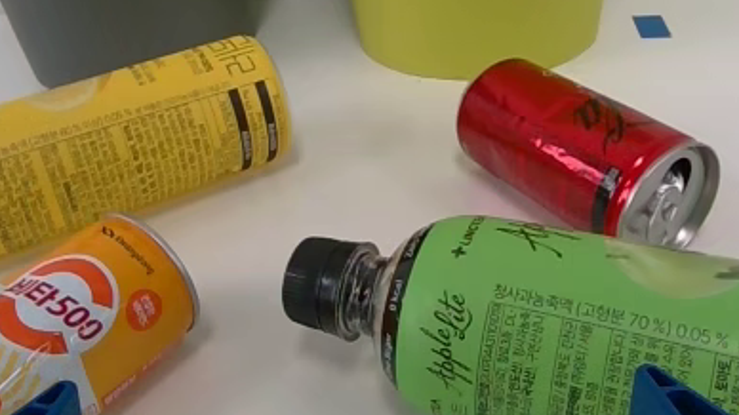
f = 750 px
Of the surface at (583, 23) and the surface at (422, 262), the surface at (422, 262) is higher.
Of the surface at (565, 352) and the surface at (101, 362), the surface at (101, 362) is lower.
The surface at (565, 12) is 3.2cm above the table.
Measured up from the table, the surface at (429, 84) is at 0.0cm.
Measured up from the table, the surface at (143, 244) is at 5.0cm.
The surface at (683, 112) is 0.0cm above the table.
